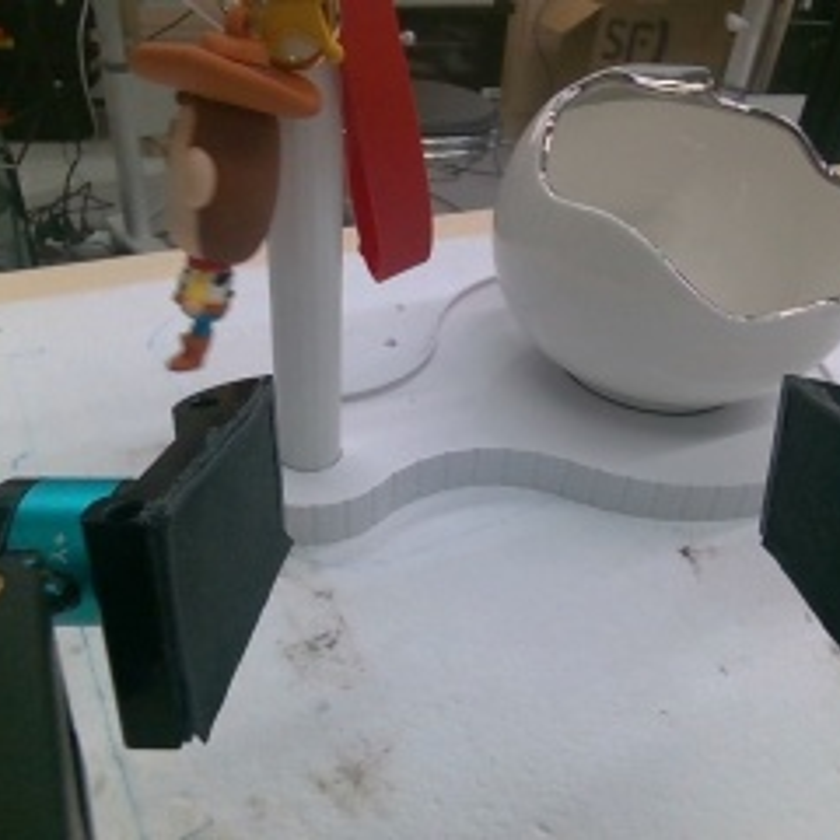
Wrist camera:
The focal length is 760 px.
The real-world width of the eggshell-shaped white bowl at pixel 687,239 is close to 12.5 cm.
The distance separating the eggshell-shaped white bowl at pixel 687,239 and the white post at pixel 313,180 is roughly 19.6 cm.
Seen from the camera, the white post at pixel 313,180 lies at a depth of 19.3 cm.
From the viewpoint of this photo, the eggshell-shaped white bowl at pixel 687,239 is 33.2 cm away.
